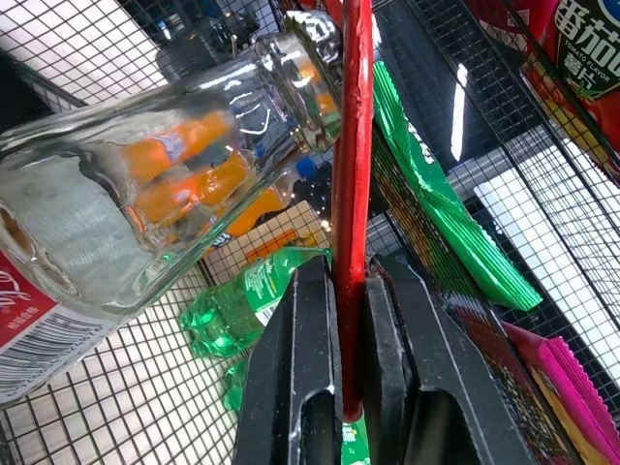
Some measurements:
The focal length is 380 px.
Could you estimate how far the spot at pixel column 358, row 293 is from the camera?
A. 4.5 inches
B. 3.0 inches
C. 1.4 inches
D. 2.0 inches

B

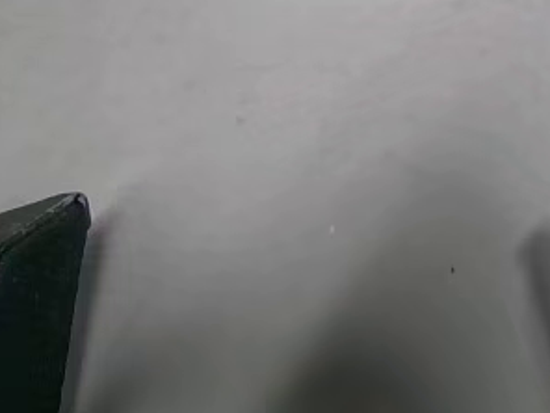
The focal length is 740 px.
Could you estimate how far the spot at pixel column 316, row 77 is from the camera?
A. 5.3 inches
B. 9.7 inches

A

